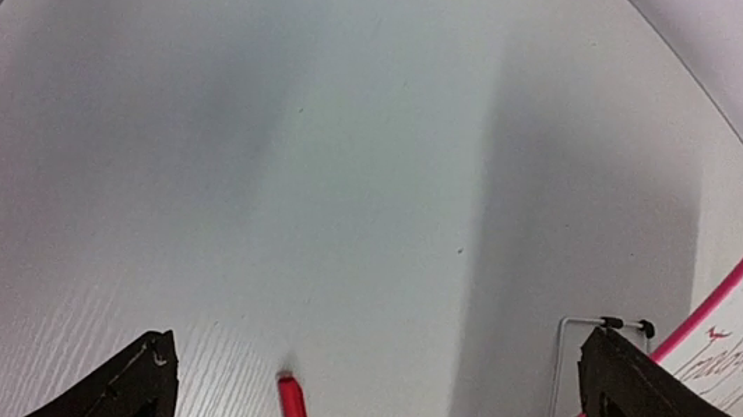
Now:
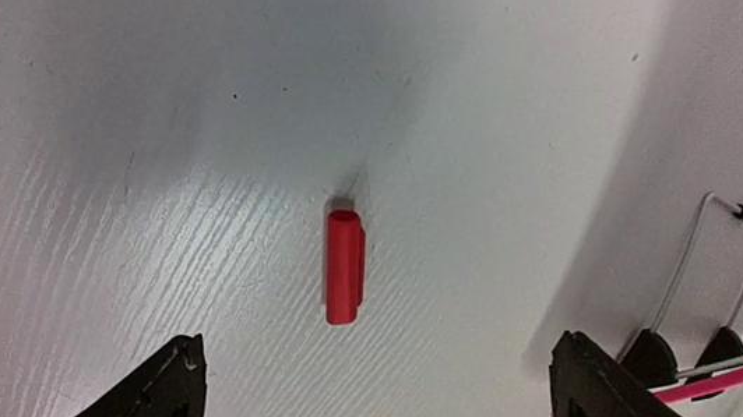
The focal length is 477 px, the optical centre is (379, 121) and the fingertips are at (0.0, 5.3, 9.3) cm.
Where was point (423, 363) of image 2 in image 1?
out of view
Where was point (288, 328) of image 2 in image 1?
out of view
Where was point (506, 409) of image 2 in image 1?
out of view
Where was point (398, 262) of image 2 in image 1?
[328, 404]
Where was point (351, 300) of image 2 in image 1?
out of view
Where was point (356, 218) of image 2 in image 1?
[295, 380]
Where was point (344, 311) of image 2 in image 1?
out of view
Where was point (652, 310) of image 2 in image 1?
[544, 412]
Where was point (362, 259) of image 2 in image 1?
[303, 403]
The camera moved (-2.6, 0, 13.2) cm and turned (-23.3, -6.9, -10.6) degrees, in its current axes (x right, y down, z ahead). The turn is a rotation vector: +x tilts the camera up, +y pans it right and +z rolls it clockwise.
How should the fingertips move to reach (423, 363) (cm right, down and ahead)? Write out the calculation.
Same point in image 1: out of view, so can't triangulate
Depth ~ 19.3 cm
Right of the camera ~ 2.0 cm
Down from the camera ~ 10.8 cm
From the fingertips = (right, down, depth) - fingertips = (2.0, 10.8, 19.3) - (0.0, 5.3, 9.3) = (2.0, 5.5, 10.0) cm
Is that point where the fingertips would close? no
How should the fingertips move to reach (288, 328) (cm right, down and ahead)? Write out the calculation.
Same point in image 1: out of view, so can't triangulate
Depth ~ 16.4 cm
Right of the camera ~ -3.4 cm
Down from the camera ~ 7.7 cm
From the fingertips = (right, down, depth) - fingertips = (-3.4, 7.7, 16.4) - (0.0, 5.3, 9.3) = (-3.4, 2.4, 7.1) cm
Is that point where the fingertips would close? no
